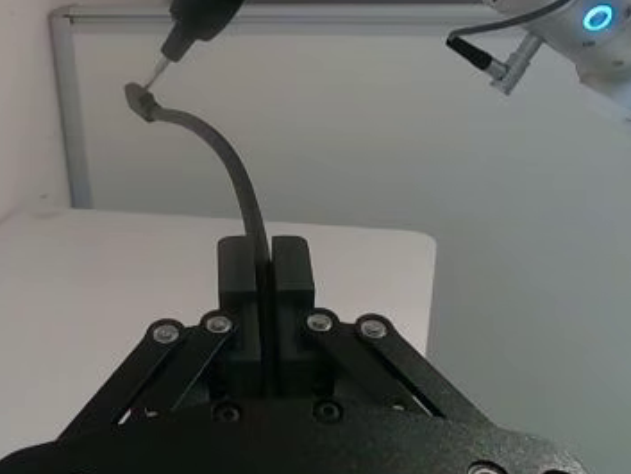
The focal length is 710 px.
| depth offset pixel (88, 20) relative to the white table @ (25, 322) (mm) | 269 |
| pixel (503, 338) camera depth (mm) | 1056 |
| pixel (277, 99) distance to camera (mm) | 991 |
